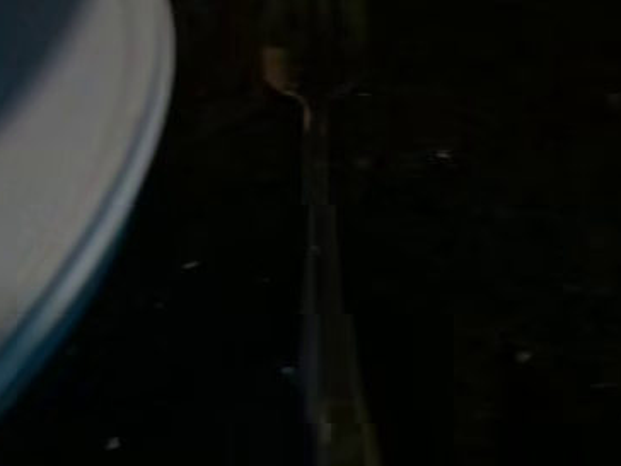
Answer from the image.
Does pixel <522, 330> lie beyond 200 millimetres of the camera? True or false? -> False.
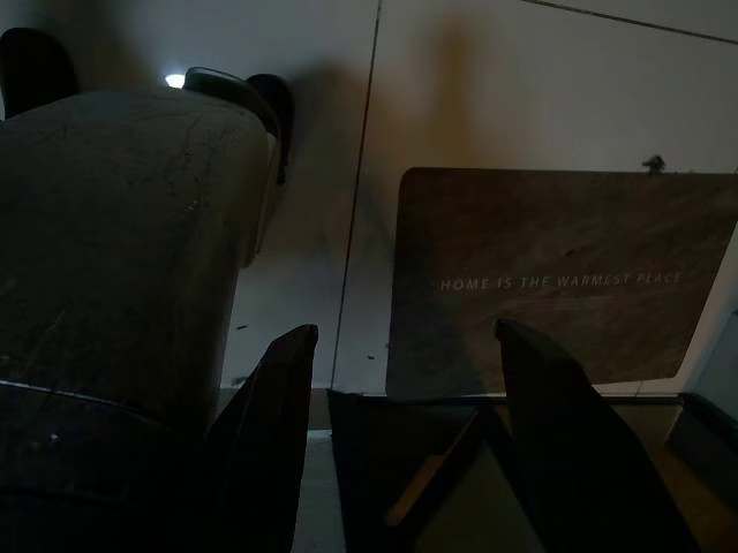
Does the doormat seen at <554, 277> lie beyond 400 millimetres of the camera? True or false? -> True.
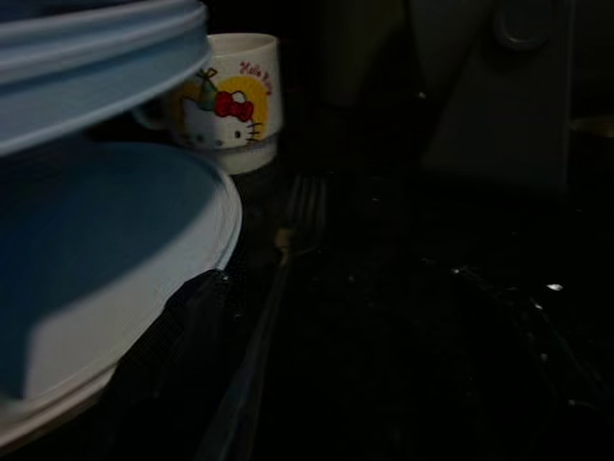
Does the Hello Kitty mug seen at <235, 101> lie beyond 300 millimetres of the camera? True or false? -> False.
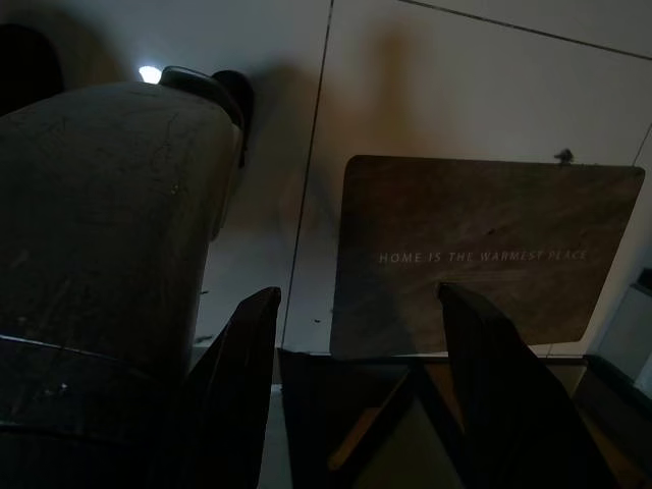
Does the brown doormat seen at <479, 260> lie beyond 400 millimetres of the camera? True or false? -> True.
